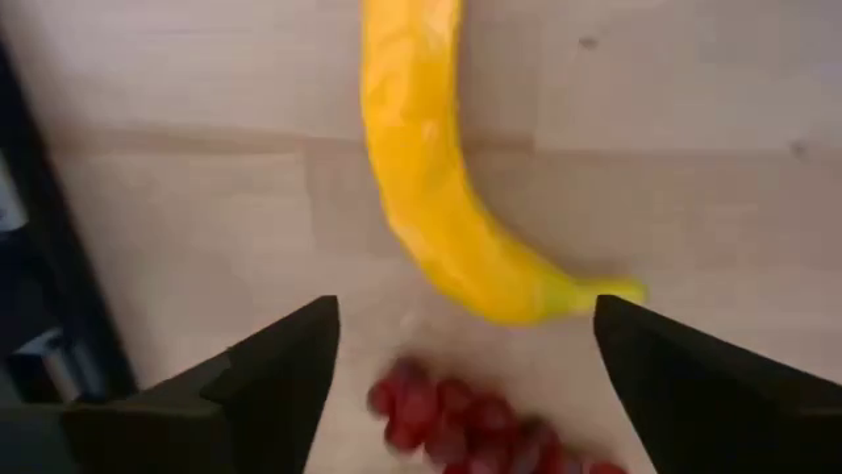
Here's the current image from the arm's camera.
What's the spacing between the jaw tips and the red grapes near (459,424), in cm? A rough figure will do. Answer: 9 centimetres.
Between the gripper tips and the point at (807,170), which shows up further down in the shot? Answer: The gripper tips.
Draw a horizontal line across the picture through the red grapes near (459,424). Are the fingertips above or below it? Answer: Above.
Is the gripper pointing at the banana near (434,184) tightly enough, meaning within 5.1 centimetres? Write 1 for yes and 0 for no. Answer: 1
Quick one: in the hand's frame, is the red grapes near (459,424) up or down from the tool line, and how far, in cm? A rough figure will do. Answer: 8 centimetres down.
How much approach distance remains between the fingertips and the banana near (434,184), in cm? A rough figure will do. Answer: 4 centimetres.
